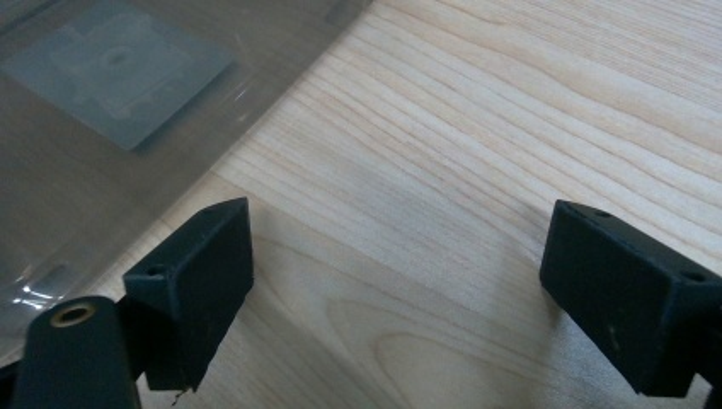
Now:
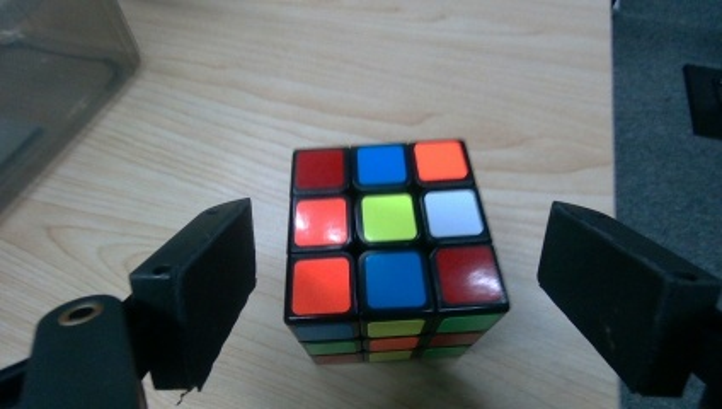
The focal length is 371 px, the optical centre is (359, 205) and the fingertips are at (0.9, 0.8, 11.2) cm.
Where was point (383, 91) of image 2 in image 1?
out of view
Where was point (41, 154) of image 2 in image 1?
[232, 98]
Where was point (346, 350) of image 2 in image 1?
out of view
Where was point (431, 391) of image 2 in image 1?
out of view
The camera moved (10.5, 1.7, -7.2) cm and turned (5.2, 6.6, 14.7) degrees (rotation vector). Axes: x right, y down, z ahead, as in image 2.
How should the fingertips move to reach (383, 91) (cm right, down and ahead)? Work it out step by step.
Same point in image 1: out of view, so can't triangulate
Depth by eye ≈ 21.5 cm
Right of the camera = (x - centre x) × depth / focal length = (383 - 359) × 21.5 / 371 = 1.4 cm
Down from the camera = (y - centre y) × depth / focal length = (91 - 205) × 21.5 / 371 = -6.6 cm
From the fingertips = (right, down, depth) - fingertips = (1.4, -6.6, 21.5) - (0.9, 0.8, 11.2) = (0.5, -7.4, 10.3) cm
Between the fingers? no
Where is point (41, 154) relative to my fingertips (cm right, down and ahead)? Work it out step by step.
Same point in image 1: (232, 98)
Lens distortion: small
With the camera's turn undone = (232, 98) rotated by (-5.2, -6.6, -14.7) degrees = (165, 171)
Shift in x = 165 - 41 = 124 px
Pixels from centre = 165 - 359 = -194 px
Depth = (focal length × move right - pixels from centre × move ahead) / shift = (371 × 10.5 - (-194) × (-7.2)) / 124 = (3895.5 - 1396.8) / 124 = 2498.7 / 124 = 20.2 cm
Right of the camera ≈ -17.5 cm
Down from the camera ≈ -2.8 cm
From the fingertips = (right, down, depth) - fingertips = (-17.5, -2.8, 20.2) - (0.9, 0.8, 11.2) = (-18.4, -3.6, 9.0) cm
Between the fingers? no
